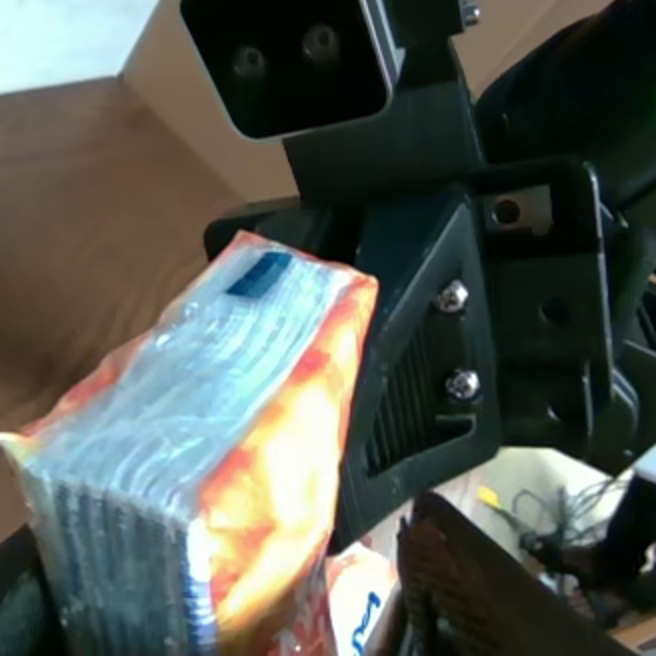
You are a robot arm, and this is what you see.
<question>Which way and how far, on each of its three axes, should the hand travel to reach the small crinkled packet?</question>
<answer>left: 0.006 m; up: 0.030 m; back: 0.022 m</answer>
